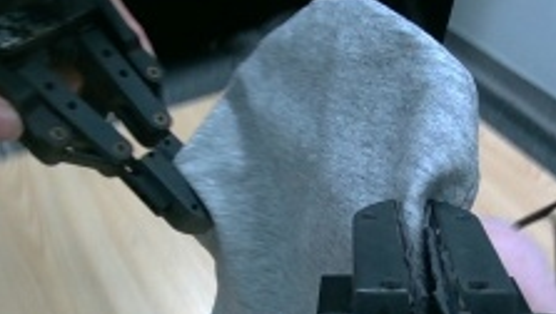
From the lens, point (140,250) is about 48.9 cm away.
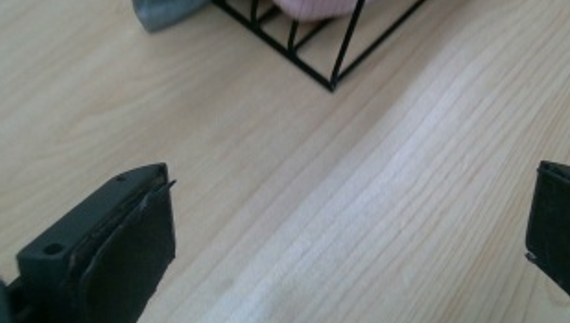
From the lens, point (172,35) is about 24.5 cm away.
